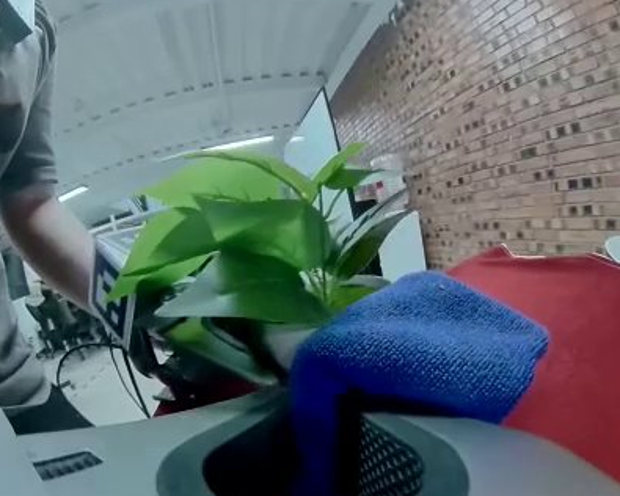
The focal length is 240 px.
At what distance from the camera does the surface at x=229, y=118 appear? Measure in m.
4.00
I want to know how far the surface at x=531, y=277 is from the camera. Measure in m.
0.27
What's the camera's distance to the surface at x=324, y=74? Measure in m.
3.29
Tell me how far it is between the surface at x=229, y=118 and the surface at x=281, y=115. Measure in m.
1.01
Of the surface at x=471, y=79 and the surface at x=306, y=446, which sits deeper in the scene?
surface at x=471, y=79
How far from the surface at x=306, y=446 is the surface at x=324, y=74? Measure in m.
4.26
